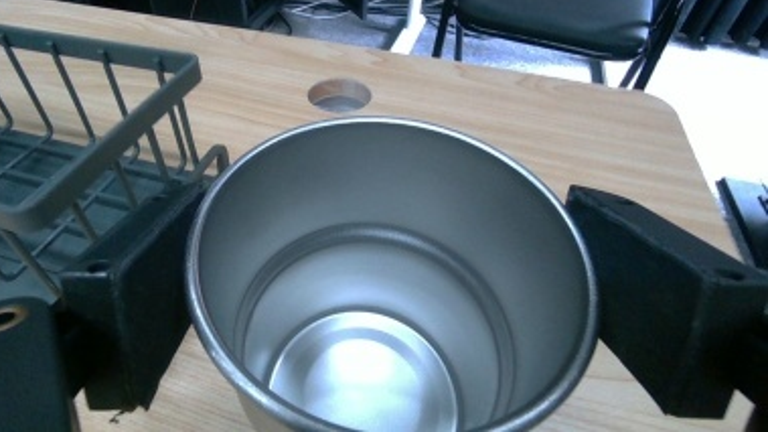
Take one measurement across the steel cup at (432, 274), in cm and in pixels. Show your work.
True size ≈ 7.2 cm
Endpoints: (185, 274), (592, 274)
Size in pixels = 592 - 185 = 407 px
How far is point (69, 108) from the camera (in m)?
0.327
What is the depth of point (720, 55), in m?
1.656
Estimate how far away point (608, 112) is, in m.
0.328
